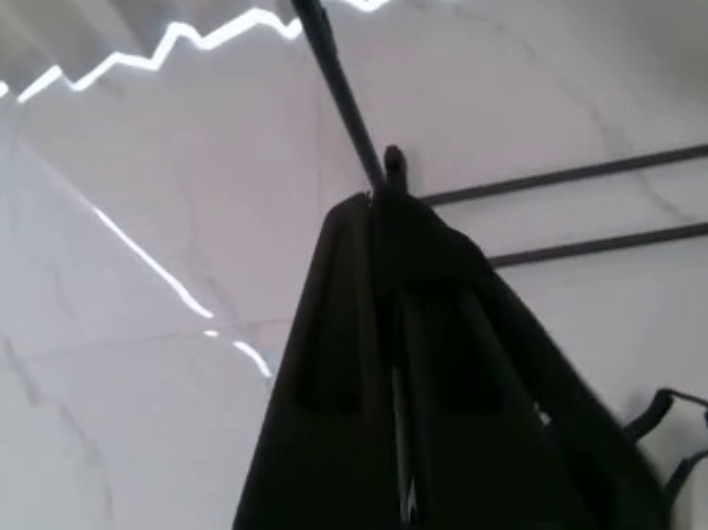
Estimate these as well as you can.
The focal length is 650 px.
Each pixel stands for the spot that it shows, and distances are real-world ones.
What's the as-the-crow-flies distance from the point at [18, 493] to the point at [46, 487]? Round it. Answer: The distance is about 5 cm.
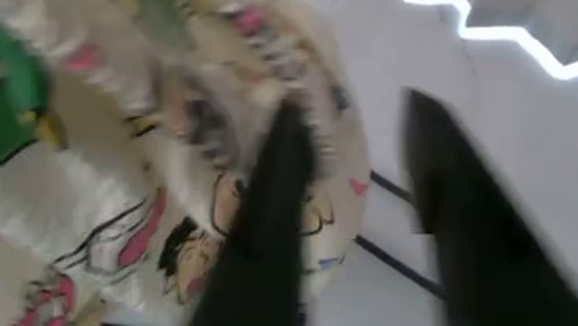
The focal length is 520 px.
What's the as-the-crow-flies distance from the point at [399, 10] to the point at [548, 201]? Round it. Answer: The distance is about 59 cm.
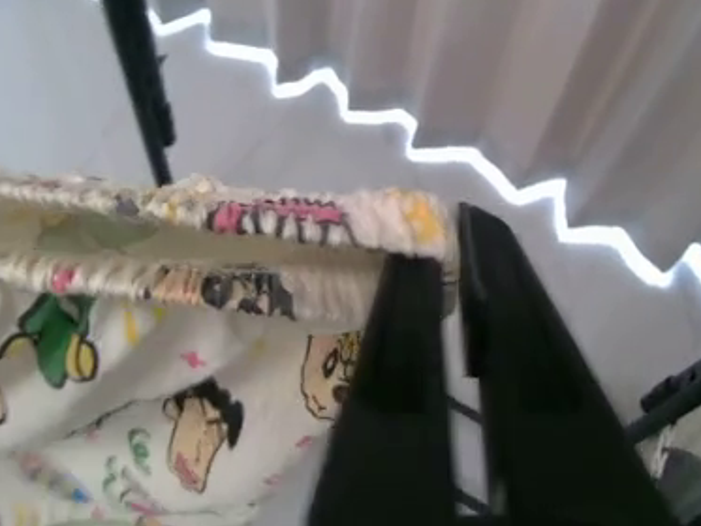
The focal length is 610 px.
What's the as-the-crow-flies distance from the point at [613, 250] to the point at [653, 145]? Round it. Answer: The distance is about 29 cm.
